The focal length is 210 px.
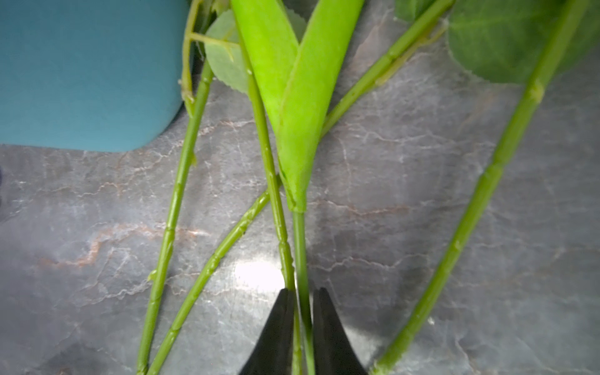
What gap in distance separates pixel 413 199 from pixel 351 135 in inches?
1.40

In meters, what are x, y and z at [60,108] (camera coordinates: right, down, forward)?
(-0.084, -0.024, 0.073)

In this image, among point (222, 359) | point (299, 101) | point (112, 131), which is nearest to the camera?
point (299, 101)

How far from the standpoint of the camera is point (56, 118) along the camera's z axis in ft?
0.247

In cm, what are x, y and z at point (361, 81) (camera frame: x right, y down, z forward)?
(2.5, -3.9, 8.6)

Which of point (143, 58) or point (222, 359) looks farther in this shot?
point (222, 359)

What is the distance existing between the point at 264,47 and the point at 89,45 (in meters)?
0.056

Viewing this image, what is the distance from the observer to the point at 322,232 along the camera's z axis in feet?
0.322

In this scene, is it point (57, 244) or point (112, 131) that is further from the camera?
point (57, 244)

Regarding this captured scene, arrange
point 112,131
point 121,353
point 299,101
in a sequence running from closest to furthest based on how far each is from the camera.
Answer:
point 299,101 → point 112,131 → point 121,353

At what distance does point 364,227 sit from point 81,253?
19.4cm

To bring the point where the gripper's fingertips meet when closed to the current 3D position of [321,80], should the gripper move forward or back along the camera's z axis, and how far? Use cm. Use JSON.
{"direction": "back", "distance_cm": 2.2}

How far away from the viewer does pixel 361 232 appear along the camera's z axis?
93 mm

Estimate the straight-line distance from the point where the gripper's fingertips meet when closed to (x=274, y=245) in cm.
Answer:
2.8

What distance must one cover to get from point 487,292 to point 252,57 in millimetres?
121

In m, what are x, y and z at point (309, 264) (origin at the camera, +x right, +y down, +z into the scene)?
(0.004, 0.037, 0.101)

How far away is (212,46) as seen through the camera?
0.268 ft

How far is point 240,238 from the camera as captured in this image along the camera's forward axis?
0.364 feet

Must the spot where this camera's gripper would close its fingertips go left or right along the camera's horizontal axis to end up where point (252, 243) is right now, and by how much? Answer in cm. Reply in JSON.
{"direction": "left", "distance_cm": 2.5}

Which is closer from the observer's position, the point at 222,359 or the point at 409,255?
the point at 409,255

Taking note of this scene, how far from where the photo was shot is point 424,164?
0.084 m

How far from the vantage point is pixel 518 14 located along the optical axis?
0.067 metres

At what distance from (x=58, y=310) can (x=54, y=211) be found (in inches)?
2.91

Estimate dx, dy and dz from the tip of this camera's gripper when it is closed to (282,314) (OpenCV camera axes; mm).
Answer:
(-7, -6, -19)

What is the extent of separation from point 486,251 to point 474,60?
6.6cm

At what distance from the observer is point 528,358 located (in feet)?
0.264

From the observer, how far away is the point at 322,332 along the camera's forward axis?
6.9 cm
